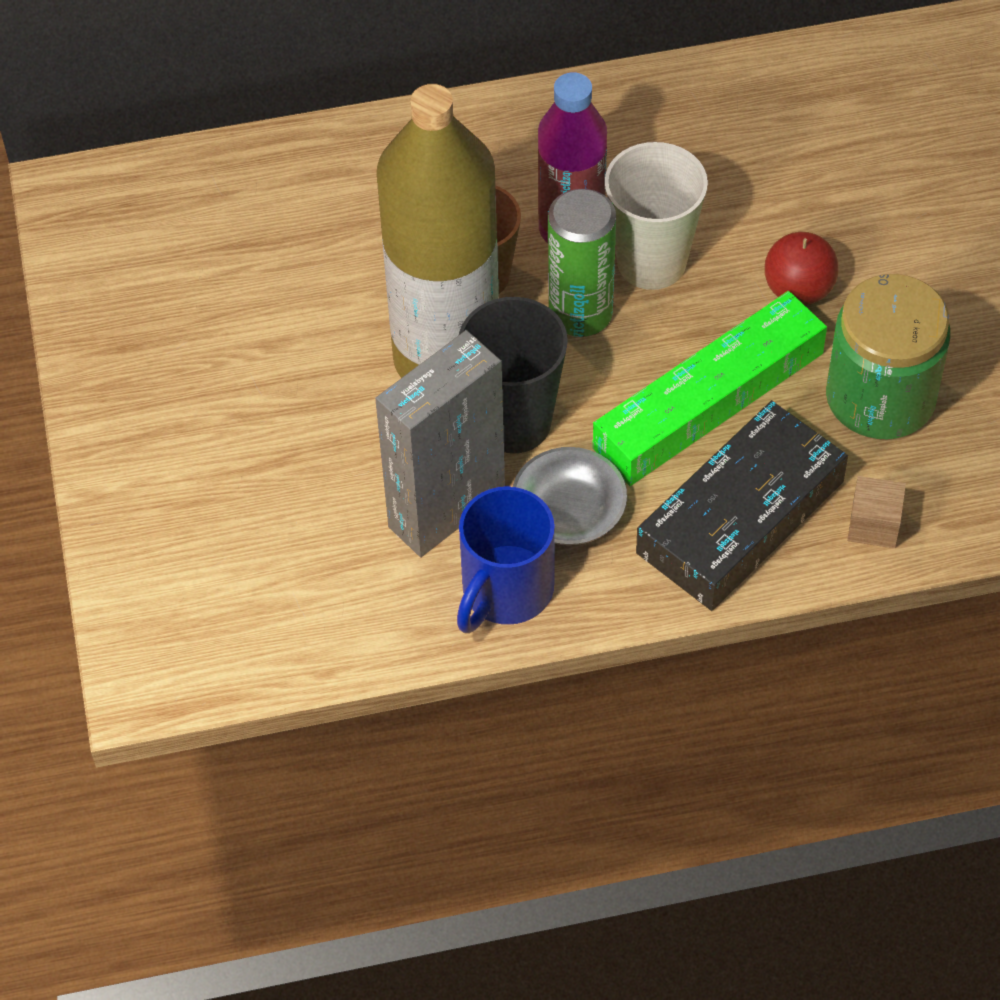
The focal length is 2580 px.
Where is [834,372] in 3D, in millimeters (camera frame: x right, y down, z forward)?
(263, -100, 2029)

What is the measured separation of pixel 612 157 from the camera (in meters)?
2.22

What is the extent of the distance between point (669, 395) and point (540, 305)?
0.13 m

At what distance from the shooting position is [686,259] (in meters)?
2.13

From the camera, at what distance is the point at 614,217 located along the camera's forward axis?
201.6 centimetres

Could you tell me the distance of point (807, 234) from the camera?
2104mm

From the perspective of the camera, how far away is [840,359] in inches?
78.91

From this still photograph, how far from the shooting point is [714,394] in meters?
2.04

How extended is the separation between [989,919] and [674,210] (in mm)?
737

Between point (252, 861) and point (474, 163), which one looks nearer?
point (474, 163)

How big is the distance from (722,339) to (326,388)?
0.32m

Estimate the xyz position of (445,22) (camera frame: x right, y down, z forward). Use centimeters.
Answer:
(-5.0, -43.7, 236.1)

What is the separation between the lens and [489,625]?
6.471ft

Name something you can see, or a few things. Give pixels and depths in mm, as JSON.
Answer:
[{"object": "can", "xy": [581, 261], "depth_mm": 2025}, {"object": "bottle", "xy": [570, 145], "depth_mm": 2055}]

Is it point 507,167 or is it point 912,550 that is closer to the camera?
point 912,550

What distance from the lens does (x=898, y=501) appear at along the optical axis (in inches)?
78.03

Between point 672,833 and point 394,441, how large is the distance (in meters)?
1.07

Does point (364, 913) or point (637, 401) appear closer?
point (637, 401)
